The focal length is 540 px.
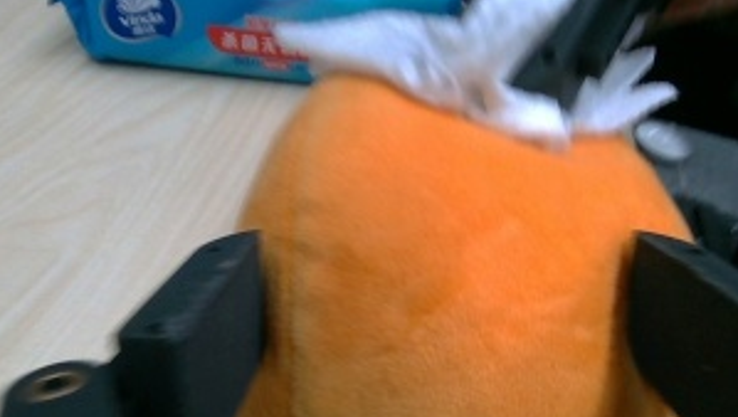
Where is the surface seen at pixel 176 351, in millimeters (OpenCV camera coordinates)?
(-22, 16, 61)

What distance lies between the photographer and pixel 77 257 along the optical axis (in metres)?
0.20

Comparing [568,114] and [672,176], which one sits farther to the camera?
[672,176]

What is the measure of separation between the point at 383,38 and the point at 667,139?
1.60 m

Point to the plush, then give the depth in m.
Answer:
(443, 304), 0.094 m

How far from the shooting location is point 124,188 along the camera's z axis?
226 millimetres

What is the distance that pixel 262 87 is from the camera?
11.56 inches

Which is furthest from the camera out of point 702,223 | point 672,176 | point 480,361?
point 672,176

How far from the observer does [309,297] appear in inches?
3.50

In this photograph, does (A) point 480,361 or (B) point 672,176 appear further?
(B) point 672,176

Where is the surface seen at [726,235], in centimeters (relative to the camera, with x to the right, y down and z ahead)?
(88.5, 6.6, 126.9)

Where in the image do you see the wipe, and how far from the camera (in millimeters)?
[467,70], 109 millimeters

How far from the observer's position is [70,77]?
0.28 m

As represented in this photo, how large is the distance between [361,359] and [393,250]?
2.0cm

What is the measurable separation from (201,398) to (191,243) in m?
0.15

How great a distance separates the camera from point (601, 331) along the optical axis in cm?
8.7

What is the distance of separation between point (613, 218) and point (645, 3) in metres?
0.05

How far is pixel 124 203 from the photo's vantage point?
22.0 centimetres

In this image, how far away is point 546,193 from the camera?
0.352 ft
